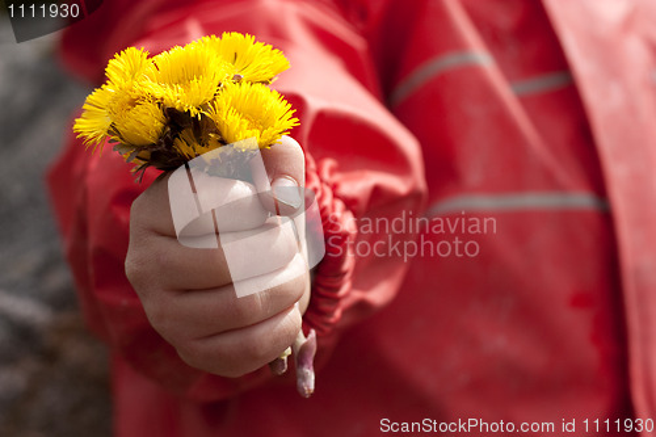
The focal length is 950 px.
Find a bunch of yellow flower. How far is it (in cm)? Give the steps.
Location: (186, 101)
Endpoints: (76, 122), (286, 67)
Size in pixels = sqrt((286 - 76)**2 + (122 - 67)**2) = 217 px
Actual size ~ 6.3 cm
Depth = focal length * actual size / size in pixels = 950 * 6.3 / 217 = 27.6 cm
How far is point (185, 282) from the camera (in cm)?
31.0
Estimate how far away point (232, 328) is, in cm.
31.6
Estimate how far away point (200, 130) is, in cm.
27.8
